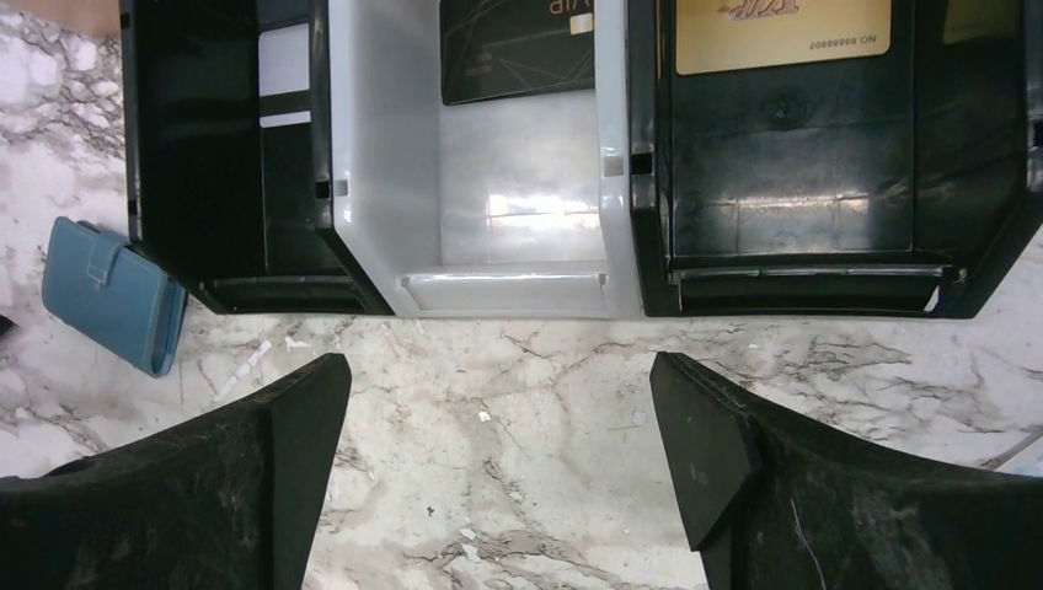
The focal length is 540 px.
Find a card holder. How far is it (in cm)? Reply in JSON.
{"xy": [110, 294], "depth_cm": 34.1}
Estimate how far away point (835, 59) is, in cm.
22.7
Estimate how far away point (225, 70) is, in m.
0.30
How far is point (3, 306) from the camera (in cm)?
41.2
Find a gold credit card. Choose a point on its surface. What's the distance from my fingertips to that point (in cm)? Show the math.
Where the fingertips would meet: at (500, 364), depth: about 14.9 cm
Gold credit card: at (737, 33), depth: about 23.7 cm
Ahead = object depth - fingertip depth = 23.7 - 14.9 = 8.8 cm
Right of the fingertips: about 10.2 cm
Down from the fingertips: about -13.7 cm
Total distance = sqrt(ahead^2 + right^2 + down^2) = sqrt(8.8^2 + 10.2^2 + (-13.7)^2) = 19.2 cm
